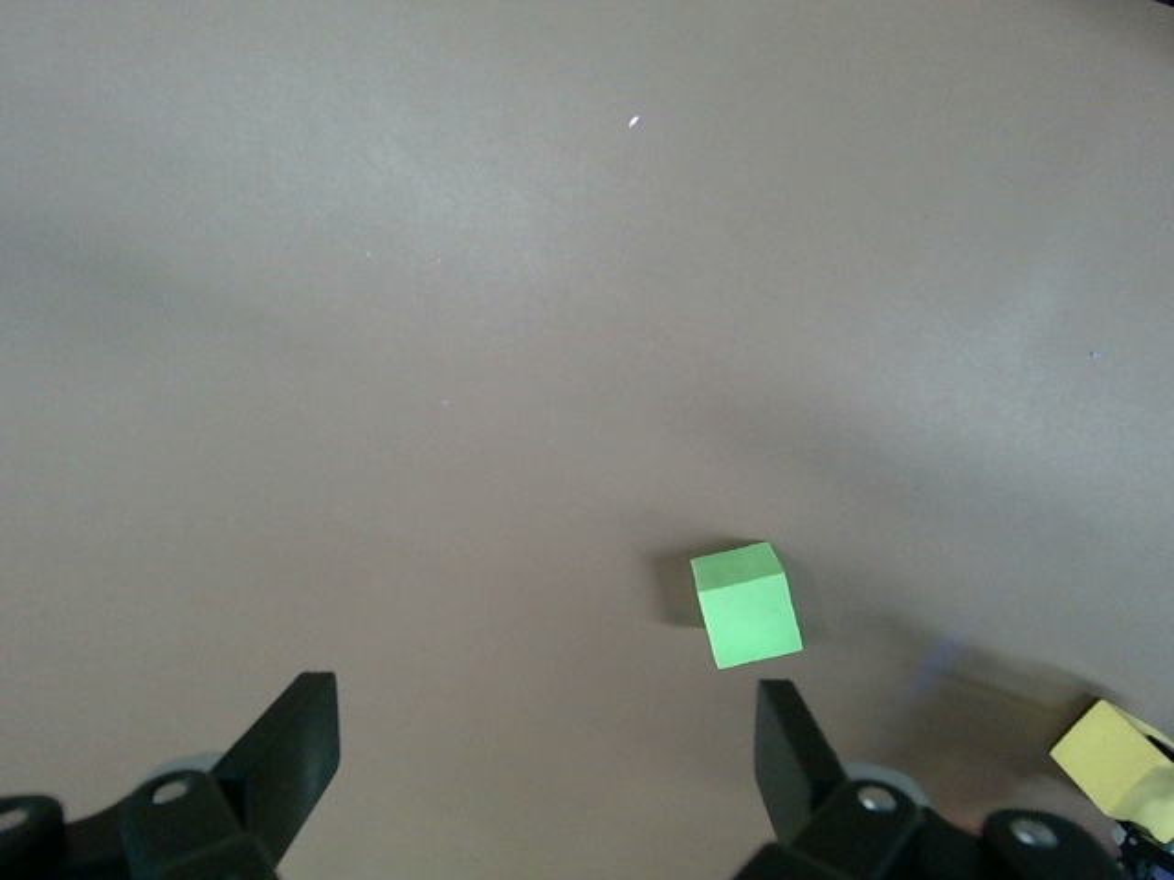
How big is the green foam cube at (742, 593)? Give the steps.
Physical size ≈ 8.2 cm
Edges: (732, 548), (759, 661)
Apparent size = sqrt((759 - 732)^2 + (661 - 548)^2) = 116 px
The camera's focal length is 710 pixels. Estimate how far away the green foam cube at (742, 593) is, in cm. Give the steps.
Distance = focal length * physical size / apparent size = 710 * 8.2 / 116 = 50.2 cm
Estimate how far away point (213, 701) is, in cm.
58.7
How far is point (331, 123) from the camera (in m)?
0.49
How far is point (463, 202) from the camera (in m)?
0.50
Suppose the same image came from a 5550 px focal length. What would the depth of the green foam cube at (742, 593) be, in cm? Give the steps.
Distance = focal length * physical size / apparent size = 5550 * 8.2 / 116 = 392.3 cm
